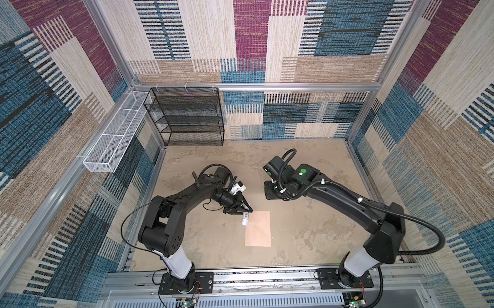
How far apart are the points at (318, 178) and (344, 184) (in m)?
0.591
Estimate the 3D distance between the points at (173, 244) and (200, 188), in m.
0.183
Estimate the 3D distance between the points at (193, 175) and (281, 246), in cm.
48.6
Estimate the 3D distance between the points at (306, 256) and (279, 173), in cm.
43.8
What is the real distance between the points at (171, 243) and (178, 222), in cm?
5.4
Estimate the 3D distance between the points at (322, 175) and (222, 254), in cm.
54.8
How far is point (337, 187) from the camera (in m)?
0.499
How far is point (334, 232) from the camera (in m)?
0.875
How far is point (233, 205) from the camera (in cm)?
75.7
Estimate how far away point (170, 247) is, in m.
0.470
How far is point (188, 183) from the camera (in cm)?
104.7
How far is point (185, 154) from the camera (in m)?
1.172
